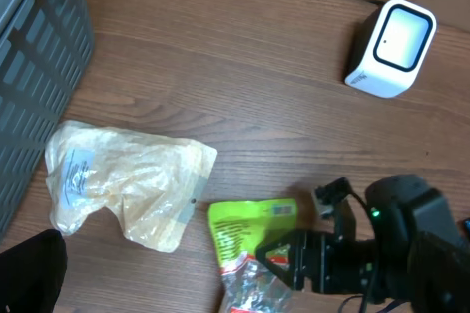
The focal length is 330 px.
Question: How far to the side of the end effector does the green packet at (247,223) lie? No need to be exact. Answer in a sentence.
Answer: To be in line with the green packet at (247,223), the fingertips should slide 2 cm right.

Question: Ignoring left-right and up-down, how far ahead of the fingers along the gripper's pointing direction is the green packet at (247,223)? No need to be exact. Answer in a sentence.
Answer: Looking down the gripper's axis, the fingertips are behind the green packet at (247,223) by 28 cm.

